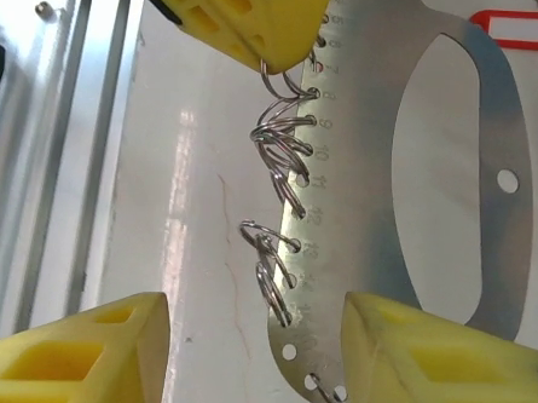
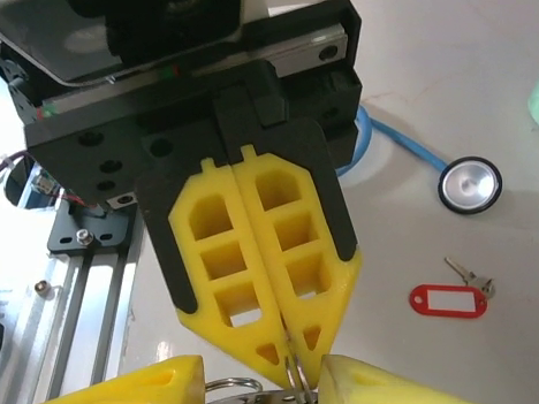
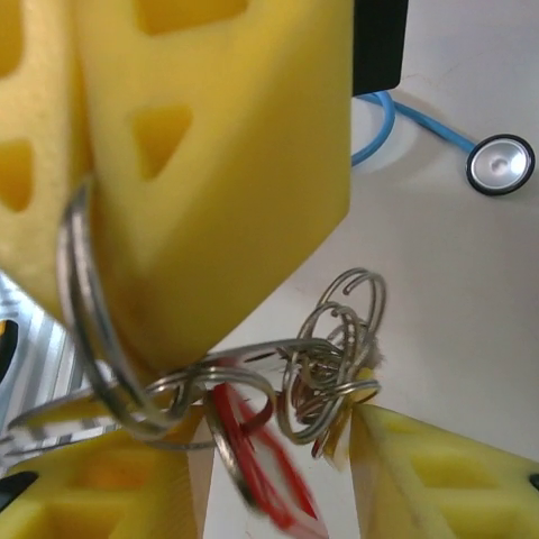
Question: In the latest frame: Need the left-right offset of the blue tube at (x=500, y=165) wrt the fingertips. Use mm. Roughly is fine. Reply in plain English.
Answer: The lateral shift required before the jaws line up with the blue tube at (x=500, y=165) is 160 mm right.

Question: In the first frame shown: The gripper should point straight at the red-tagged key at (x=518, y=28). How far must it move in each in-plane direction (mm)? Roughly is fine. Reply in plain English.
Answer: The end effector points straight at the red-tagged key at (x=518, y=28) after shifting 146 mm right and 13 mm up.

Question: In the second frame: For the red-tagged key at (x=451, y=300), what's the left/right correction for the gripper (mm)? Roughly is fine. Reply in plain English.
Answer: The lateral move that lines the hand up with the red-tagged key at (x=451, y=300) is 129 mm right.

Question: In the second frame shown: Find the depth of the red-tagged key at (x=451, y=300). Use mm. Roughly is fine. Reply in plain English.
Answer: From where the picture was taken, the red-tagged key at (x=451, y=300) is about 305 mm away.

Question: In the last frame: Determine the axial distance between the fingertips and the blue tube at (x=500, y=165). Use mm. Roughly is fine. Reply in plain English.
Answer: In the gripper's forward direction, the gap from the tips to the blue tube at (x=500, y=165) measures 254 mm.

